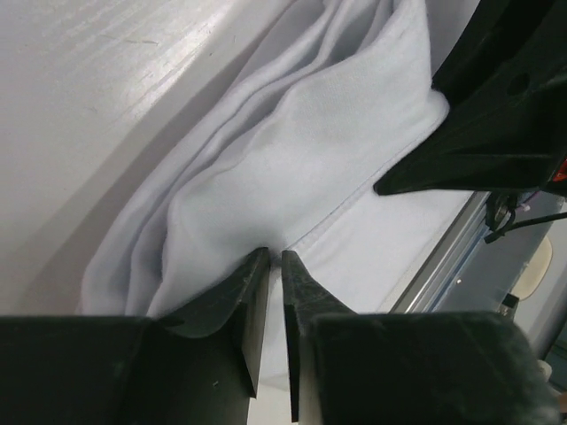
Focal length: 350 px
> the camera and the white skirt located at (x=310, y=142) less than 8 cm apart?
no
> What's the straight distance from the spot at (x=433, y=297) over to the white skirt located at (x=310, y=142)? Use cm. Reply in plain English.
roughly 33.3 cm
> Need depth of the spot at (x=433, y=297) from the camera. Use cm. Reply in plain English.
Roughly 40.0 cm from the viewpoint.
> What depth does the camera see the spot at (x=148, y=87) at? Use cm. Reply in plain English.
9.9 cm, roughly.
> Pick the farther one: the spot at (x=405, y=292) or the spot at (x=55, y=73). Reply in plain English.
Looks like the spot at (x=405, y=292).
